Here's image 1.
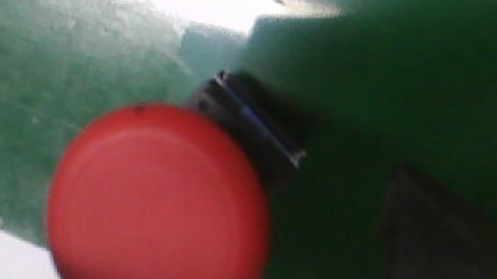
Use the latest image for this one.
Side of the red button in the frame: left.
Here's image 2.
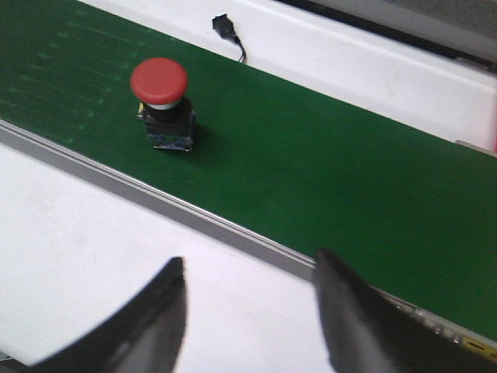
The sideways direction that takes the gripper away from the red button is right.
